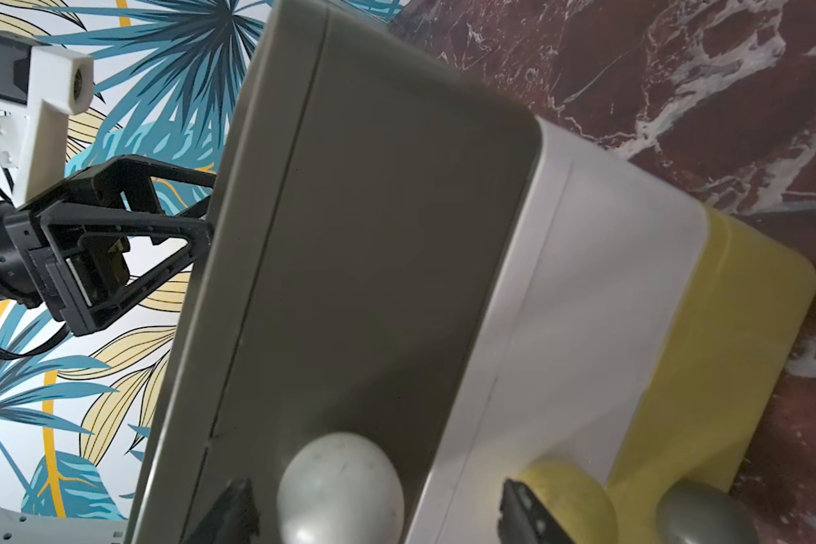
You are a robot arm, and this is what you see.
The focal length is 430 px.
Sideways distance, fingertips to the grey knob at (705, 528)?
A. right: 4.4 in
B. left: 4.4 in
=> A
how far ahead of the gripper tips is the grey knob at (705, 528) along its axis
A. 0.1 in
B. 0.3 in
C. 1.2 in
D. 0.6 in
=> C
